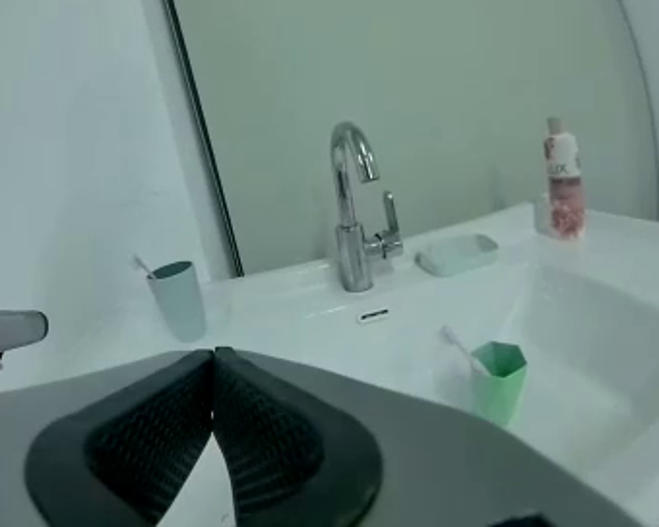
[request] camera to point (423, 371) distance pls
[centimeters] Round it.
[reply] I'd say 48 cm.
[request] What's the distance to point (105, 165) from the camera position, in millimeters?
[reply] Estimated at 416 mm.
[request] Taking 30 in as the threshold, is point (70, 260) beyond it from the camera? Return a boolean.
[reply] False
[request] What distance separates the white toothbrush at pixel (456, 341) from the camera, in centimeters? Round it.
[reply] About 48 cm from the camera.
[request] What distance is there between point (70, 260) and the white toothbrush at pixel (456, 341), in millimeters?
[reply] Somewhere around 731 mm.
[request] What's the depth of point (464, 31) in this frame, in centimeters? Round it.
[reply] Its depth is about 61 cm.
